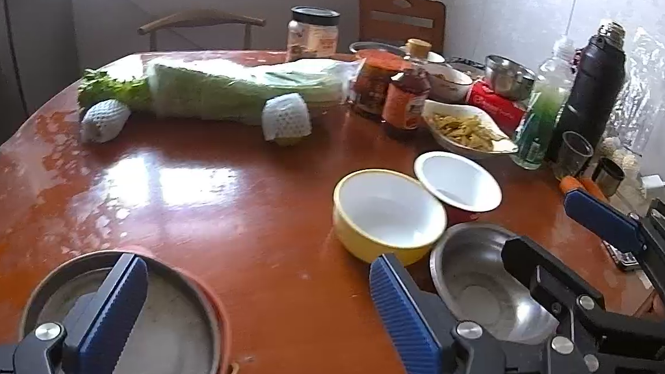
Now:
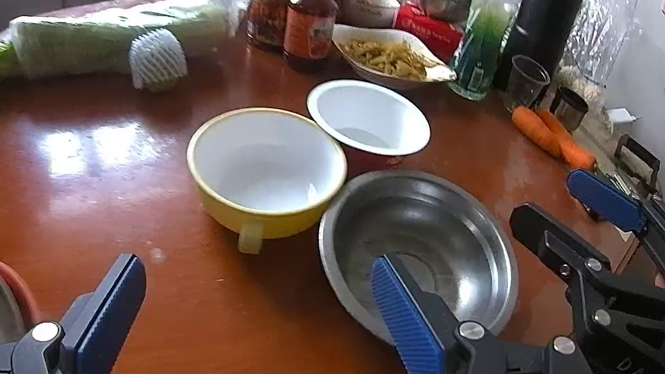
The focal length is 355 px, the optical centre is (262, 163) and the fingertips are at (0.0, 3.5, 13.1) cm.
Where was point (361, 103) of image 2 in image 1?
[452, 170]
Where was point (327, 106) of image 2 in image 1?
[428, 171]
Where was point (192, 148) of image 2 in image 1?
[337, 195]
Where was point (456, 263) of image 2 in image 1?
[515, 295]
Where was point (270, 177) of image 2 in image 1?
[388, 222]
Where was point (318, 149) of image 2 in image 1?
[424, 204]
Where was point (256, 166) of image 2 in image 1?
[377, 213]
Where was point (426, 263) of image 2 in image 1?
[494, 294]
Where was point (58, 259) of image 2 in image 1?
[219, 274]
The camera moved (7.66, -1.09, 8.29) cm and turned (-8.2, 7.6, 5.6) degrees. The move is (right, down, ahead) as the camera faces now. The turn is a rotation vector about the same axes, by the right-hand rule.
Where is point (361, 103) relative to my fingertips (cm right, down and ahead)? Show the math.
Same point in image 1: (452, 170)
Lens distortion: too large to triangulate
Depth ≈ 33.7 cm
Right of the camera ≈ 9.8 cm
Down from the camera ≈ -5.9 cm
From the fingertips = (right, down, depth) - fingertips = (9.8, -5.9, 33.7) - (0.0, 3.5, 13.1) = (9.8, -9.4, 20.6) cm
Would closing now pinch that exact spot? no
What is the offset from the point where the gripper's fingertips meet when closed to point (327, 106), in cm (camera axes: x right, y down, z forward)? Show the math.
Same point in image 1: (428, 171)
Lens distortion: too large to triangulate
Depth ≈ 31.8 cm
Right of the camera = (x - centre x) · depth / focal length = (327 - 262) · 31.8 / 355 = 5.8 cm
Down from the camera = (y - centre y) · depth / focal length = (106 - 163) · 31.8 / 355 = -5.1 cm
From the fingertips = (right, down, depth) - fingertips = (5.8, -5.1, 31.8) - (0.0, 3.5, 13.1) = (5.8, -8.6, 18.7) cm
Would closing now pinch that exact spot? no
